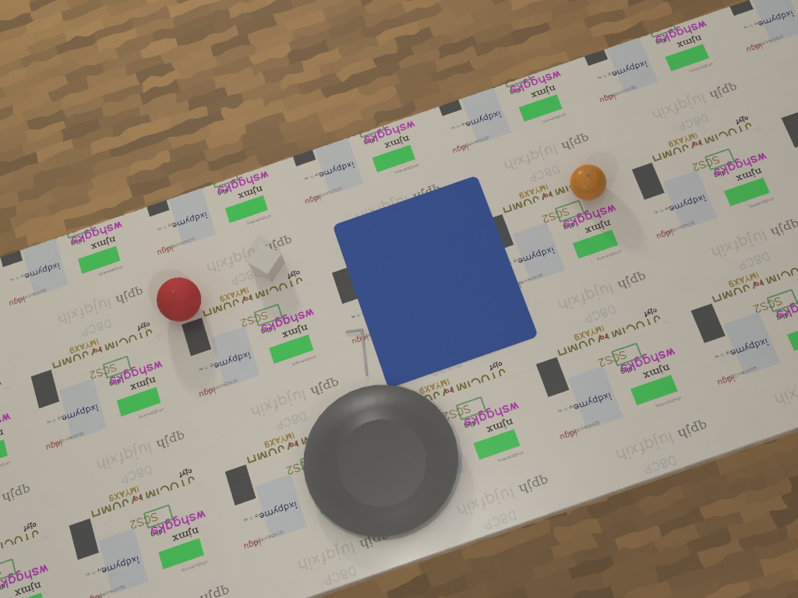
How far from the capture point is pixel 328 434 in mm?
2718

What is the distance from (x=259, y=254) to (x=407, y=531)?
1.850 ft

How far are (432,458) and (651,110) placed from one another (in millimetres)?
757

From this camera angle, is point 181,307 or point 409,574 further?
point 409,574

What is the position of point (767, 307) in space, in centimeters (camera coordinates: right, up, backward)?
(63.7, -1.6, -272.5)

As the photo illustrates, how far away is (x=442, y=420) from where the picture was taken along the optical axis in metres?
2.70

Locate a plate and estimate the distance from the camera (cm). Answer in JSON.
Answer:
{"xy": [380, 461], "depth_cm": 270.3}

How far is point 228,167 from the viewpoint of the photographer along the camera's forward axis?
3.89 m

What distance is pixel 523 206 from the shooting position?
283.2 cm

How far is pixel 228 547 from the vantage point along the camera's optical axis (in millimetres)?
2685

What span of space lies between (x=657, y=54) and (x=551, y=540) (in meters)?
1.17

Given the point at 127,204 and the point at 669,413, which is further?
the point at 127,204

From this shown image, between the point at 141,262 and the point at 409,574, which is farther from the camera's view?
the point at 409,574

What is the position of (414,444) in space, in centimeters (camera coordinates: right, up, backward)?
(2.6, -25.0, -270.7)

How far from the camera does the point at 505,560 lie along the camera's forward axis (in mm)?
3509

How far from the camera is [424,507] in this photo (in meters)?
2.66

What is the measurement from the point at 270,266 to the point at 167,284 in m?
0.18

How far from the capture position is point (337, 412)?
2.72 m
